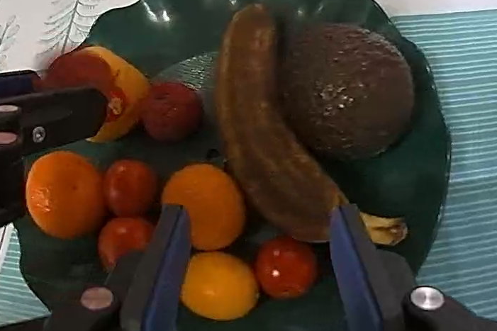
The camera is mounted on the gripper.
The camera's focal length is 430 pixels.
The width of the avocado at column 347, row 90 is 6.1 centimeters.
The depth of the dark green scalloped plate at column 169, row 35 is 27.5 centimeters.
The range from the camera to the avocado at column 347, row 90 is 17.9 centimeters.
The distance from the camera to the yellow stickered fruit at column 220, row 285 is 17.2 centimeters.
